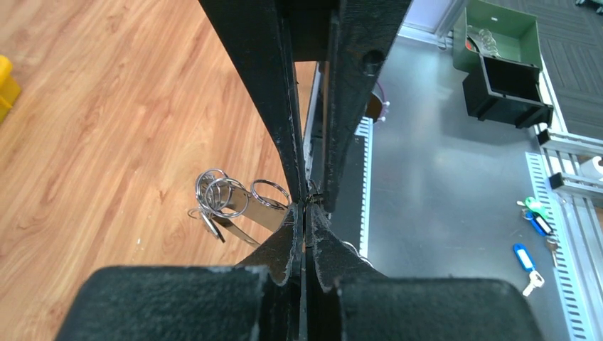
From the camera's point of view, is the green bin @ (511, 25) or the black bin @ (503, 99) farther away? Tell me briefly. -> My answer is the green bin.
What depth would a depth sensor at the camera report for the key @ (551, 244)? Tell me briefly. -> It's roughly 0.551 m from the lens.
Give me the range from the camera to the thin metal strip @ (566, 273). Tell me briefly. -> About 0.532 m.
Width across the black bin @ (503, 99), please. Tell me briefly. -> 0.169 m, roughly.
